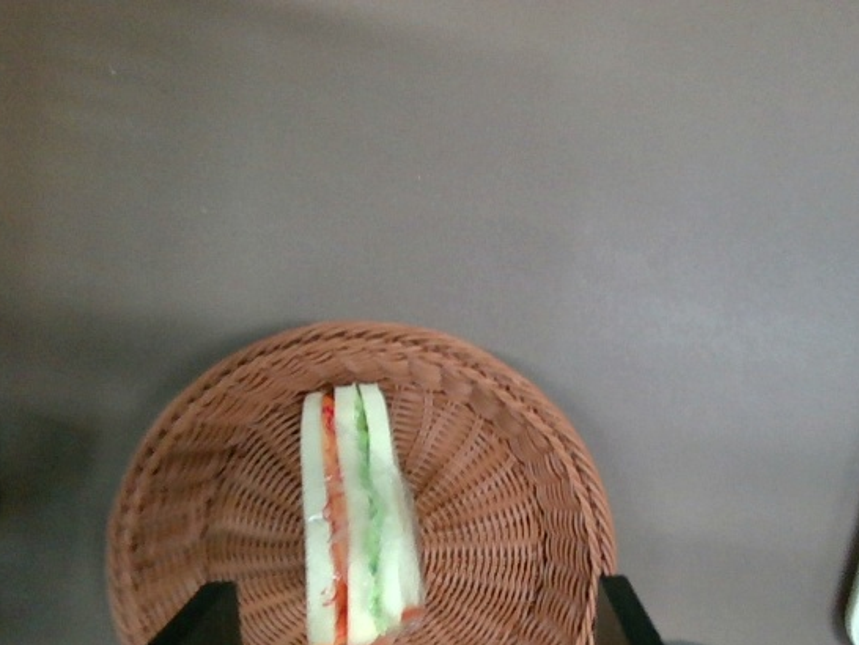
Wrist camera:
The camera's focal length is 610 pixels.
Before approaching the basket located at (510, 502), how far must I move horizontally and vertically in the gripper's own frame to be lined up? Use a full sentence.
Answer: In gripper coordinates, pointing the fingers straight at the basket located at (510, 502) calls for a shift of 1.8 cm right and 6.2 cm down.
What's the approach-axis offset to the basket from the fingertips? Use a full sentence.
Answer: Counting only the direction the gripper points, the basket is ahead of the jaw tips by 22.6 cm.
